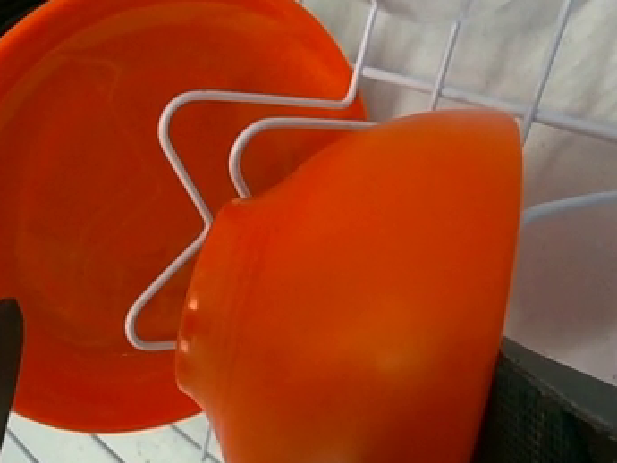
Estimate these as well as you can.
(1) the depth at the surface at <50, 217>?
Solution: ~19.7 centimeters.
(2) The bowl at <367, 369> vs the surface at <109, 383>: is the first one farther from the camera?
Solution: No.
(3) What's the distance between the surface at <59, 244> and the bowl at <367, 369>?
Solution: ~12.5 centimeters.
(4) Give me the depth of the surface at <92, 95>.
Solution: ~18.8 centimeters.
(5) Check the photo: how much farther is the surface at <54, 454> than the surface at <59, 244>?
Solution: ~20.5 centimeters.
